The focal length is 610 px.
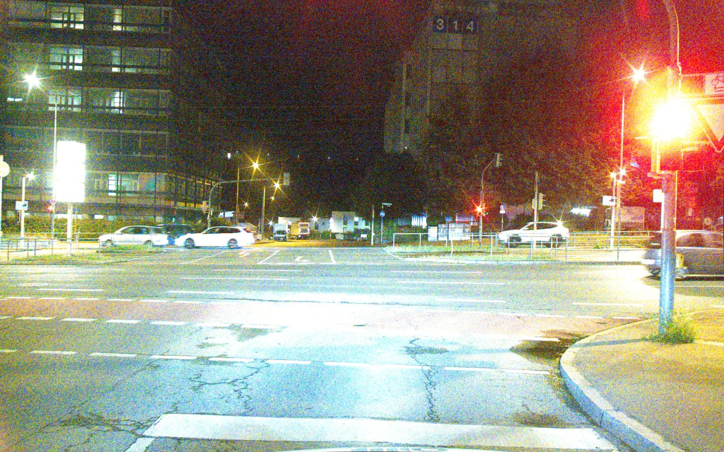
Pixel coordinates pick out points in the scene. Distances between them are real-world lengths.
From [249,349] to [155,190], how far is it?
2147 inches

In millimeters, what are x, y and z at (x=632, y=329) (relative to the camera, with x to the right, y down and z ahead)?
(4198, 1617, 9645)

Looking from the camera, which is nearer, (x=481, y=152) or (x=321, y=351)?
(x=321, y=351)

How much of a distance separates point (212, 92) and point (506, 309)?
229 feet

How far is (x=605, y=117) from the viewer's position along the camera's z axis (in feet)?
164

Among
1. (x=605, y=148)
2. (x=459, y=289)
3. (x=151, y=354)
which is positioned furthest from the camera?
(x=605, y=148)

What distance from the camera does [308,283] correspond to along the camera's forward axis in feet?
52.7

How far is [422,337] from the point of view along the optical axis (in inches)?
342

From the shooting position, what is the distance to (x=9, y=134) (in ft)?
192

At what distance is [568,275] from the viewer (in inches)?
746

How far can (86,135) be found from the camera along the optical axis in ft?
193

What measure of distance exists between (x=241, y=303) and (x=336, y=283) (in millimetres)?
4607

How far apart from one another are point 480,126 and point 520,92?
479 centimetres

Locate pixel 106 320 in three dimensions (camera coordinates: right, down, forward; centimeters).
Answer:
(-403, 145, 938)

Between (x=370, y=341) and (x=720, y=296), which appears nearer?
(x=370, y=341)

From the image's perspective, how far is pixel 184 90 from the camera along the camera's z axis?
200 ft

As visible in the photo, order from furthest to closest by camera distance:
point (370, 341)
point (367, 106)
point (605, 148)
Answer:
point (605, 148) > point (367, 106) > point (370, 341)

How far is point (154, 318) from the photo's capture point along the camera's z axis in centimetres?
974

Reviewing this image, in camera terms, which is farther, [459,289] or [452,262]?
[452,262]

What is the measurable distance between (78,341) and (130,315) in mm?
2395

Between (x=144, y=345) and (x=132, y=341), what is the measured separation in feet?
1.03

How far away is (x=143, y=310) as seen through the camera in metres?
10.7

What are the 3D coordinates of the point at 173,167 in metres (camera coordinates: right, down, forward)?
(-18.62, -5.00, 58.25)
